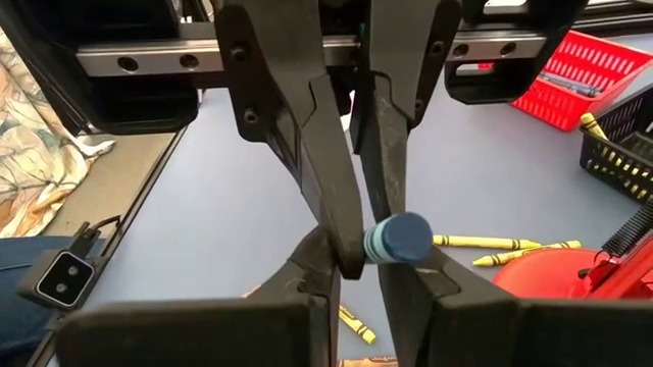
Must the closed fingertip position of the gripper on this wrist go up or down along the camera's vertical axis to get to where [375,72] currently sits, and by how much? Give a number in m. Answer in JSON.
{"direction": "up", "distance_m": 0.051}

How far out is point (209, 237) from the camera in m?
0.37

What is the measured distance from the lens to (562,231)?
11.88 inches

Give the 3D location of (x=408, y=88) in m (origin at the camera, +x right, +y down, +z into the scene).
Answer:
(0.024, -0.028, 0.097)

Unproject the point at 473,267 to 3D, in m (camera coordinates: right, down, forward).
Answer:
(0.131, 0.076, 0.295)

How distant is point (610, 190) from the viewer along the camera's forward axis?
321mm

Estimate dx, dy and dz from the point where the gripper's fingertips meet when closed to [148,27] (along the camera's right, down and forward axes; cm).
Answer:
(-7.0, -7.1, 0.2)

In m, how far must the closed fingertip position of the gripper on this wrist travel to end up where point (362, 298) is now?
0.20

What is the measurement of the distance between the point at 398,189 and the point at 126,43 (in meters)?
0.10

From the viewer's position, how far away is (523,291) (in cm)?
25.2

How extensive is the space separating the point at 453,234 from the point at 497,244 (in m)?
0.04

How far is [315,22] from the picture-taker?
0.09 metres

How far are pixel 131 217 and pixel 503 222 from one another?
1.396 feet

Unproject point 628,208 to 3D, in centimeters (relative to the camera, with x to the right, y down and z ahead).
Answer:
(27.9, 2.5, 30.5)

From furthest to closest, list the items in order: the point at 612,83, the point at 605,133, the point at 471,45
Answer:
the point at 612,83, the point at 605,133, the point at 471,45

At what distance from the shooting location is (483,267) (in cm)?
29.4

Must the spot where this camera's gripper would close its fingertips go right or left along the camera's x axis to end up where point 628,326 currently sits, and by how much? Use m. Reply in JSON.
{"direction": "right", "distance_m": 0.021}

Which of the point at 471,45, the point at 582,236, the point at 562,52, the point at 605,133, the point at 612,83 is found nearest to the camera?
the point at 471,45

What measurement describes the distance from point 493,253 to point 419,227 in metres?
0.27

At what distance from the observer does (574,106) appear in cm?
35.3

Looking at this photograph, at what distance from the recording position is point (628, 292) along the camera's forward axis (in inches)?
7.38

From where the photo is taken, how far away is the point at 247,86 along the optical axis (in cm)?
10.7

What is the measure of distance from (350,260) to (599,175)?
0.36 m

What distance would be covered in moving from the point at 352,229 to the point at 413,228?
0.02 metres

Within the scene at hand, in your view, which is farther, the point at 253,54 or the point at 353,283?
the point at 353,283

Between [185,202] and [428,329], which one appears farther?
[185,202]

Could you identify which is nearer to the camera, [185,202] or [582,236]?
[582,236]
